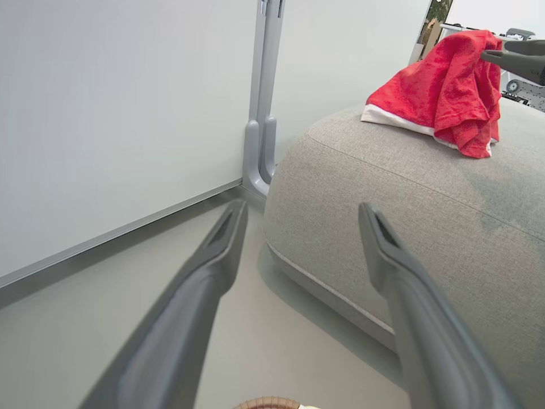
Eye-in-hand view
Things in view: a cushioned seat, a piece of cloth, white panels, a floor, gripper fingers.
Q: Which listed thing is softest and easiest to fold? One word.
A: Cloth
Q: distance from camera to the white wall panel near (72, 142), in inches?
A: ~16.6 inches
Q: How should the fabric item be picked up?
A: Pinch a loose fold and lift
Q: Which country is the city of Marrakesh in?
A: Morocco
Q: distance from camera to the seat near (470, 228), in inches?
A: ~11.8 inches
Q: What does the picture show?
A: A gripper's two fingers point toward a rounded grey upholstered seat with a red and white cloth on it, beside white panels on a grey floor.
